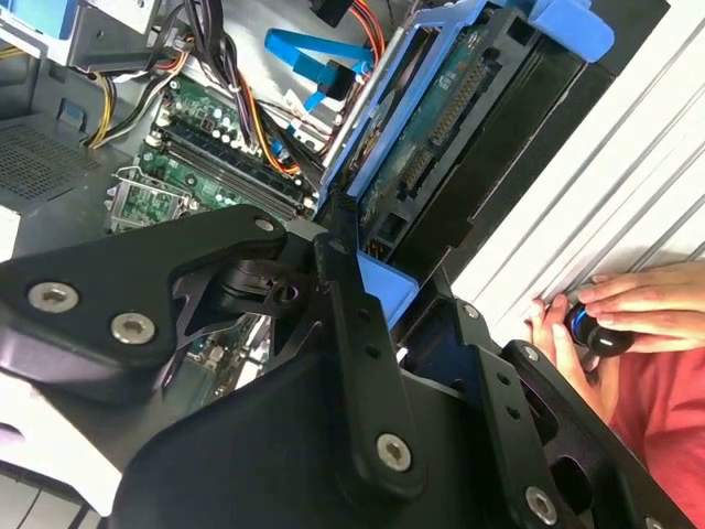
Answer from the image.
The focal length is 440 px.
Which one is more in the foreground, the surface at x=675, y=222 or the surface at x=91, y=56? the surface at x=91, y=56
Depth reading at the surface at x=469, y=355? 9.9 centimetres
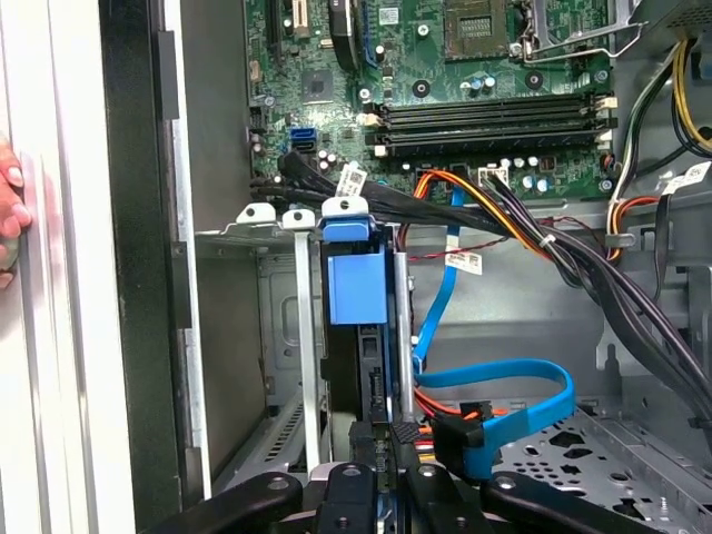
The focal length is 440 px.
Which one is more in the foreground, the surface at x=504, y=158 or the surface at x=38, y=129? the surface at x=504, y=158
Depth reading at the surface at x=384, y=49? 30.2 centimetres
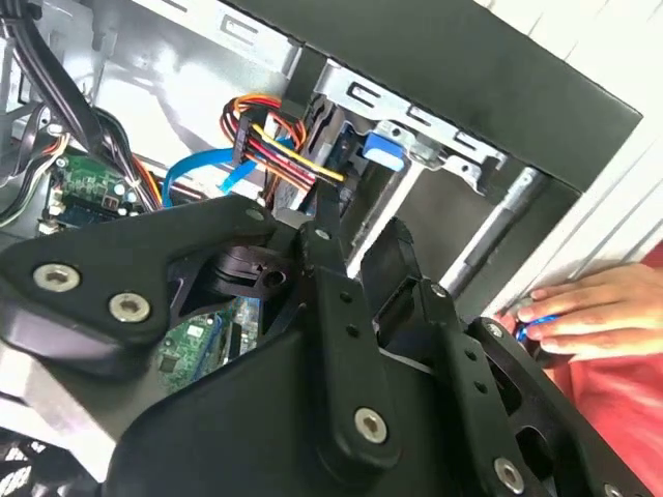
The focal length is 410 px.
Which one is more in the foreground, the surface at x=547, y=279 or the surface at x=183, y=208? the surface at x=183, y=208
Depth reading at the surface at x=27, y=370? 6.3 centimetres
